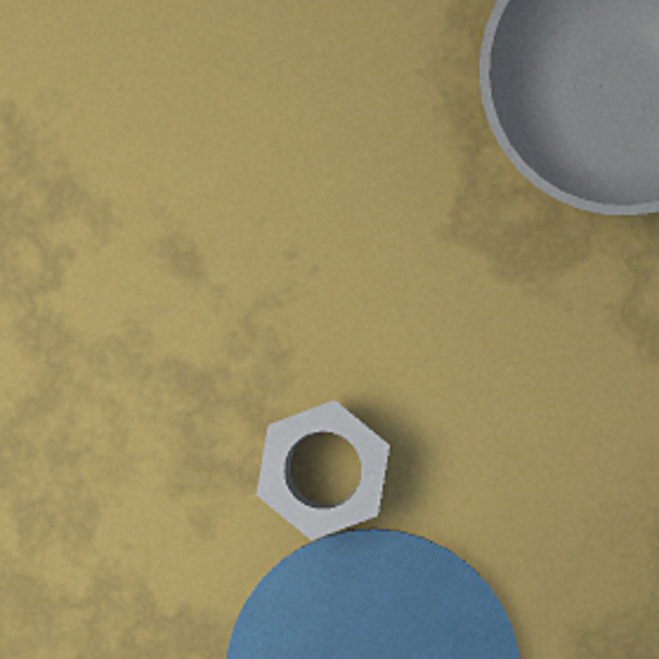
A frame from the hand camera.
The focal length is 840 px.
Q: From the camera, how far is pixel (124, 232)?
A: 11.4 inches
Q: From the camera, how far is the bowl at (624, 69)?
A: 11.3 inches
Q: Give me the range from the camera to the nut at (291, 501).
A: 10.1 inches
Q: Estimate the camera's range to pixel (277, 178).
A: 11.5 inches
Q: what's the real distance the nut at (291, 501) to the bowl at (624, 69)
A: 7.0 inches
Q: So is pixel (494, 249) further from the camera than 8.3 inches, would you say? True or false?
A: true
